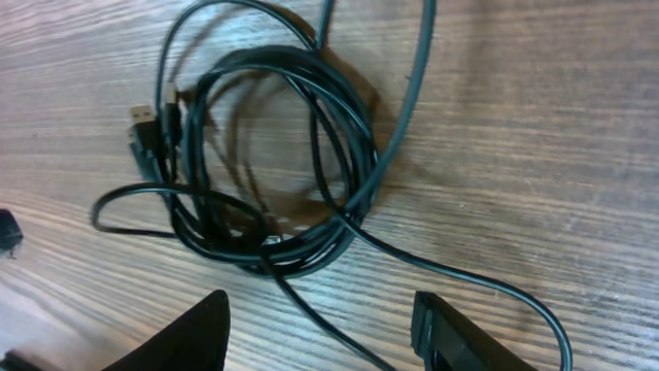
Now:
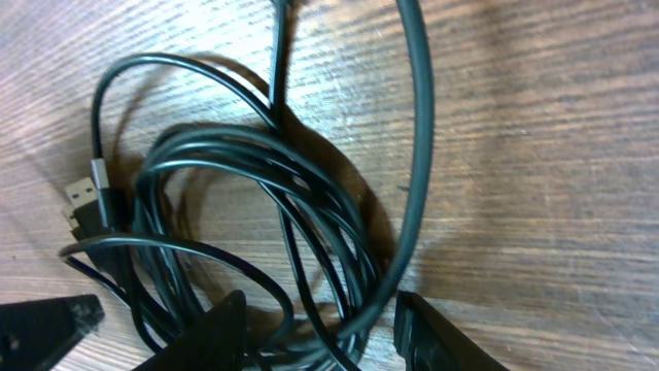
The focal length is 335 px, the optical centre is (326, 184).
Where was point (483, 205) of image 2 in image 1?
[462, 93]
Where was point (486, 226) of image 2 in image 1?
[462, 109]
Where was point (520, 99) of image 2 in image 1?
[500, 17]
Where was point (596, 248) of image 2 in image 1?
[530, 127]
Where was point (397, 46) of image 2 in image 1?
out of view
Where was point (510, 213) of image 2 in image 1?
[479, 100]
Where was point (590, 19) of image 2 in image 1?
out of view
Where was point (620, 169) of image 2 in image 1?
[552, 71]
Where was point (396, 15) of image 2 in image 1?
out of view
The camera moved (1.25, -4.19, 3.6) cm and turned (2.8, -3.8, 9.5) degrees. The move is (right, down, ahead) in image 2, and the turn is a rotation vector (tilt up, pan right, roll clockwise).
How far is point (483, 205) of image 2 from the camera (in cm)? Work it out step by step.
Match in image 1: (462, 93)
Lens distortion: small
With the camera's turn undone = (462, 93) rotated by (-2.8, 3.8, -9.5) degrees = (470, 85)
Shift in y = 85 - 205 = -120 px
Pixels from centre = 85 - 184 = -99 px
Depth = (focal length × move down - pixels from centre × move ahead) / shift = (335 × (-4.19) - (-99) × 3.6) / (-120) = (-1403.65 - (-356.4)) / (-120) = -1047.25 / (-120) = 8.7 cm
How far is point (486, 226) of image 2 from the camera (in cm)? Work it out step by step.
Match in image 1: (462, 109)
Lens distortion: small
With the camera's turn undone = (462, 109) rotated by (-2.8, 3.8, -9.5) degrees = (473, 101)
Shift in y = 101 - 226 = -125 px
Pixels from centre = 101 - 184 = -83 px
Depth = (focal length × move down - pixels from centre × move ahead) / shift = (335 × (-4.19) - (-83) × 3.6) / (-125) = (-1403.65 - (-298.8)) / (-125) = -1104.85 / (-125) = 8.8 cm
